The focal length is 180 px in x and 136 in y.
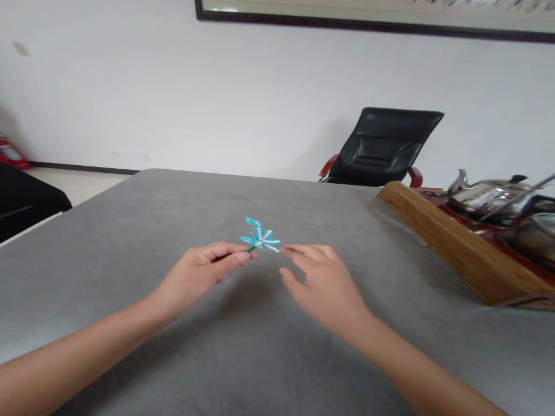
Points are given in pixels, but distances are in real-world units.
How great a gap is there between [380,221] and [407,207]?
0.313ft

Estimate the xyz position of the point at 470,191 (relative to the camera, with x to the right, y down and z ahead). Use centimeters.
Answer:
(51.1, -5.9, 53.9)

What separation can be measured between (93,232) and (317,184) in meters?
0.724

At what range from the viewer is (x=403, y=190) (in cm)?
61.0

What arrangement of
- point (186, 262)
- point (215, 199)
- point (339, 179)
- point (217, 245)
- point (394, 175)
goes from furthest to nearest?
1. point (339, 179)
2. point (394, 175)
3. point (215, 199)
4. point (217, 245)
5. point (186, 262)

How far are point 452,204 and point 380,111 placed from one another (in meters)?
1.225

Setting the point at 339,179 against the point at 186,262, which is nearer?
the point at 186,262

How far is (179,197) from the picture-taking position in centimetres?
54.0

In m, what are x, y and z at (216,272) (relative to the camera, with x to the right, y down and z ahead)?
(-0.070, 0.097, 0.198)

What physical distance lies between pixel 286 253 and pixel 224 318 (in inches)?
6.18

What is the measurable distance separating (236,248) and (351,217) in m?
0.425

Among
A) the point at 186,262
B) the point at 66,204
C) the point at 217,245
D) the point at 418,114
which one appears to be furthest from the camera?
the point at 418,114

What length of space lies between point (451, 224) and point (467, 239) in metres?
0.059

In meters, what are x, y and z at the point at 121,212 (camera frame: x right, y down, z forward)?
(-0.428, 0.017, 0.445)

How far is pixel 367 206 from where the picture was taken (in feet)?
2.072

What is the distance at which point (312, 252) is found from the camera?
10.54 inches

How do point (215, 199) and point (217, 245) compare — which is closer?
point (217, 245)

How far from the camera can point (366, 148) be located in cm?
155.2

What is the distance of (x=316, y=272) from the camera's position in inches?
8.68

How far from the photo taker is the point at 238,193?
0.600 meters

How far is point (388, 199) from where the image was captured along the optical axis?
0.655m

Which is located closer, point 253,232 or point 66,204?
point 253,232

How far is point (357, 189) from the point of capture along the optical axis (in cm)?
74.2
